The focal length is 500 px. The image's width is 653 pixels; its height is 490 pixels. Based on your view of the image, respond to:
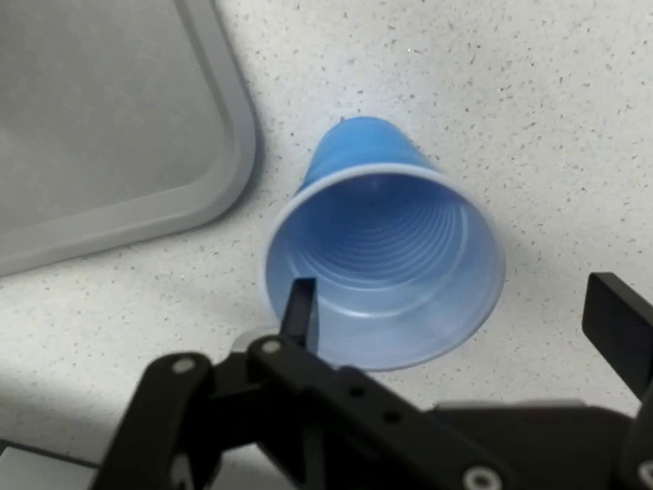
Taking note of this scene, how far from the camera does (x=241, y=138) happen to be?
0.262m

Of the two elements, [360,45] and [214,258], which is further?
[214,258]

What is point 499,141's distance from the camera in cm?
27.7

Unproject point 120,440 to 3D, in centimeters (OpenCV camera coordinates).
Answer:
(-3.5, 3.3, 8.7)

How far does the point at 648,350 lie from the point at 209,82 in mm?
226

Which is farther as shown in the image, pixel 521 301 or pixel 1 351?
pixel 1 351

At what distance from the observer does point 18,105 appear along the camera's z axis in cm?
26.7

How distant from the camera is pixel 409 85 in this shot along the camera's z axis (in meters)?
0.262

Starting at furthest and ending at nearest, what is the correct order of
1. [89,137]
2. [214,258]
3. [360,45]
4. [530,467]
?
[214,258] → [89,137] → [360,45] → [530,467]

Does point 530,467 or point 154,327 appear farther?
point 154,327

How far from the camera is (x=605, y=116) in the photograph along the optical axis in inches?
10.59

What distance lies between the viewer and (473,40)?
25.0 centimetres

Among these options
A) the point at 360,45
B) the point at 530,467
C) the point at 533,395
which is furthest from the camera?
the point at 533,395

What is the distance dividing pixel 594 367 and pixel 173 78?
349 mm

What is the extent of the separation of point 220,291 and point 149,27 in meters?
0.161

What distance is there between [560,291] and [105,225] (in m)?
0.292

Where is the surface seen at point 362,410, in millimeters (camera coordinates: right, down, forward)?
(6, 28, 85)

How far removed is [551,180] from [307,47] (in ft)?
0.529

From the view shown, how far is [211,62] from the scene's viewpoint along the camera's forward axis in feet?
0.802

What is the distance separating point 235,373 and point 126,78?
0.202 metres

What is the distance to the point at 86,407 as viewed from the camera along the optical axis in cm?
38.3

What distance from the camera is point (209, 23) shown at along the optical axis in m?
0.236

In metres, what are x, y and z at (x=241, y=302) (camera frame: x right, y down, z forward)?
(-0.056, 0.038, 0.335)
